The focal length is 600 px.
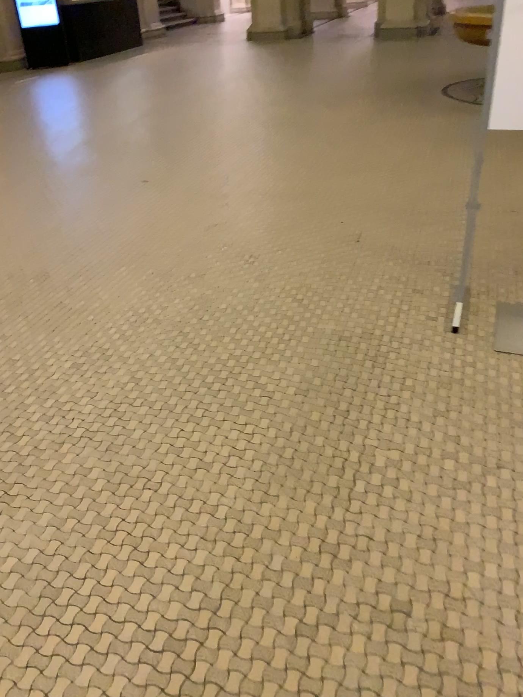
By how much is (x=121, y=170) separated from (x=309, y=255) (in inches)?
85.2

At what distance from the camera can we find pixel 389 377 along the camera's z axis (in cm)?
218

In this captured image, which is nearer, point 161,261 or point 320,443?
point 320,443

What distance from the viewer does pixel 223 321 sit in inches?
103

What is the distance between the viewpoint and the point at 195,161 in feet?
15.3

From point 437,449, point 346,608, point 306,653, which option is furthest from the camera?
point 437,449

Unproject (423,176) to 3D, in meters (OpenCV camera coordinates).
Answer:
(1.11, -1.19, 4.13)

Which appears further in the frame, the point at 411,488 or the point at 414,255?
the point at 414,255

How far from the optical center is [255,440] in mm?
1940

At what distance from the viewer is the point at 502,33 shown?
6.70 feet

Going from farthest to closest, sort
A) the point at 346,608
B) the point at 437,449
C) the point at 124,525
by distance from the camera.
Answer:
the point at 437,449 > the point at 124,525 > the point at 346,608

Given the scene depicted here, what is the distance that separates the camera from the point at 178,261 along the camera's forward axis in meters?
3.17

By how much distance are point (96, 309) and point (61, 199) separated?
175 cm

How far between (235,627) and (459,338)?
145 cm

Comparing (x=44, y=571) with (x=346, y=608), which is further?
(x=44, y=571)

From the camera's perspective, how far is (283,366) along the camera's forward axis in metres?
2.29

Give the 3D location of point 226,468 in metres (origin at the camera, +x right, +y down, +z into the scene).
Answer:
(-0.11, 0.36, 1.83)

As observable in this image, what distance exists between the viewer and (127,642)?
1375mm

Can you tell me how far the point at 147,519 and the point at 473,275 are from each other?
6.34 ft

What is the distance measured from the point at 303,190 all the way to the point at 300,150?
919 mm

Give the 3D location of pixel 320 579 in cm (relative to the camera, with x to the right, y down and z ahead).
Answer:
(15, 57, 149)

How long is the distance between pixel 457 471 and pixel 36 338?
178cm

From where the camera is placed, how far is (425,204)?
145 inches
